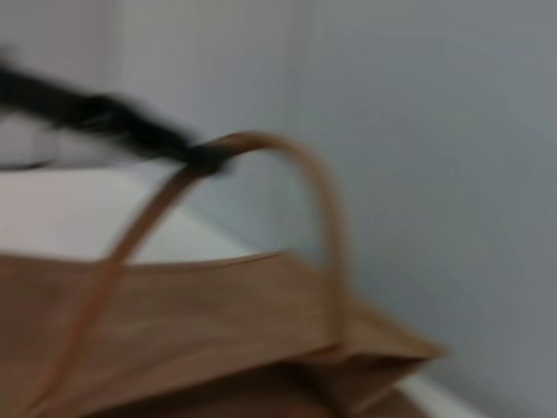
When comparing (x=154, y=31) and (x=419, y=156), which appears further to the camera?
(x=154, y=31)

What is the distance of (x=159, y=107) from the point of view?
677mm

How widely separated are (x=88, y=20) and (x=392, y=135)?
501mm

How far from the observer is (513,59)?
36.8 centimetres

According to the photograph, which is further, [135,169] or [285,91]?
[135,169]

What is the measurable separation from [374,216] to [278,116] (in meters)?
0.15

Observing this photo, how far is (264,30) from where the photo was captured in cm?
53.4

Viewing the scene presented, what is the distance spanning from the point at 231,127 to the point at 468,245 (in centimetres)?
29.5

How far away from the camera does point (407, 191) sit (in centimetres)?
44.0

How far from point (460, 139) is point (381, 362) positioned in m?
0.18

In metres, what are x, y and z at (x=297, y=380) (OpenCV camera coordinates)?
(0.009, 0.124, 0.387)

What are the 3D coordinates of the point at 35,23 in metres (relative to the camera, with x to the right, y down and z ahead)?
(-0.325, -0.244, 0.694)

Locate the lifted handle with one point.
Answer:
(321,185)

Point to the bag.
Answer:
[192,331]

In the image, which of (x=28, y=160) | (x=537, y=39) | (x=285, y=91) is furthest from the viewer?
(x=28, y=160)

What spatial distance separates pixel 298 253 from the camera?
544 millimetres

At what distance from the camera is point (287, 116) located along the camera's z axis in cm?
52.5

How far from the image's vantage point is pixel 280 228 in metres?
0.56

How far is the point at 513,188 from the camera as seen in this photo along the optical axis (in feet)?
1.25
